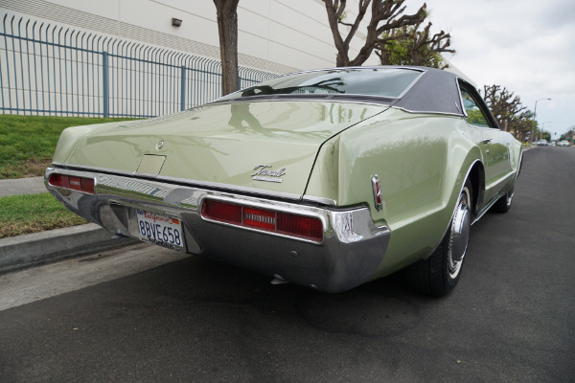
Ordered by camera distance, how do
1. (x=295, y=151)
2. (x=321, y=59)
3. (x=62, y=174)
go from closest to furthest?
(x=295, y=151), (x=62, y=174), (x=321, y=59)

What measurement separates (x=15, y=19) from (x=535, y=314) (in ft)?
37.3

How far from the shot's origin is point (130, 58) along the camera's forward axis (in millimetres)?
10812

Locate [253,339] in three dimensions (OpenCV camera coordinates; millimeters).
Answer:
(-166, 721, 2041)

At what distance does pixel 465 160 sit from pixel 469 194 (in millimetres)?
445

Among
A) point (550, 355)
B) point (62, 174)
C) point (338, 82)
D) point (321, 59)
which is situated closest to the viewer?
point (550, 355)

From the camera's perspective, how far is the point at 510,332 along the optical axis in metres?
2.22

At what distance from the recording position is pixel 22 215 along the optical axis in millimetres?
3375

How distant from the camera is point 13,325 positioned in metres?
2.12

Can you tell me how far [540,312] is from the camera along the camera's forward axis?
97.6 inches

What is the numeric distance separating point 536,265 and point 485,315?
4.18ft

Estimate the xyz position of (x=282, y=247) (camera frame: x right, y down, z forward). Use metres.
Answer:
(-0.02, 0.22, 1.66)

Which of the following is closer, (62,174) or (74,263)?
(62,174)

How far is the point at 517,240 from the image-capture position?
4.11 metres

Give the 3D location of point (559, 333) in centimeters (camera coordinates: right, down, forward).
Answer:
(144, 75, 222)

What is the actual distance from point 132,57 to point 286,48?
9051 mm

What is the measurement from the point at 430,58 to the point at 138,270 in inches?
946

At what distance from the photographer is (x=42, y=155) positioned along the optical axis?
6.26 meters

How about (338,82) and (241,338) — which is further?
(338,82)

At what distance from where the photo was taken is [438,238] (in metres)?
2.21

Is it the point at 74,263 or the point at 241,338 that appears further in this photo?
the point at 74,263

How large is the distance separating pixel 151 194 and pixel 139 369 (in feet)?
2.50

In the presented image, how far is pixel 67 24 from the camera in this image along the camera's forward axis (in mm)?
10586
